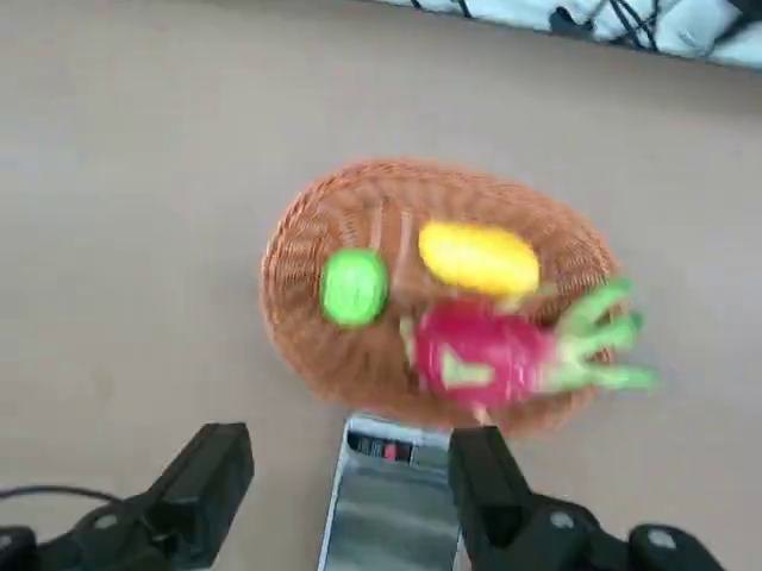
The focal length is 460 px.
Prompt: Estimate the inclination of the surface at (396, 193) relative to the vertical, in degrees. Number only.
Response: 24

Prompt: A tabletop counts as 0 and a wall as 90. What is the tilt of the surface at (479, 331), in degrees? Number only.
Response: 39

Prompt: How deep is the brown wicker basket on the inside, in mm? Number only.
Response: 57

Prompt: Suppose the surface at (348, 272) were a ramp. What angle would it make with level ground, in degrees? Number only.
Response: 11

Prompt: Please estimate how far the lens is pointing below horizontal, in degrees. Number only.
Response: 85

